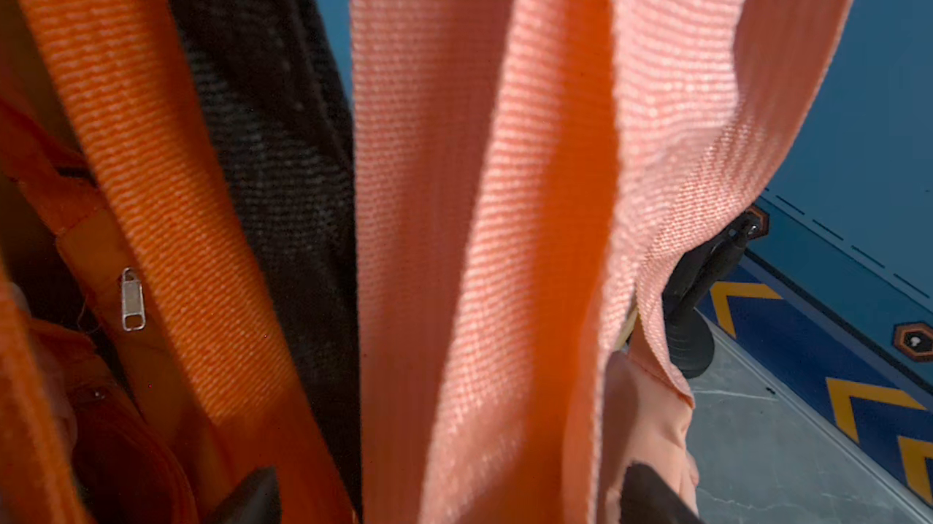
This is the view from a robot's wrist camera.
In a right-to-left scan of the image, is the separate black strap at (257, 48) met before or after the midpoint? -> after
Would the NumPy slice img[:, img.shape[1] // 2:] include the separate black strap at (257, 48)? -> no
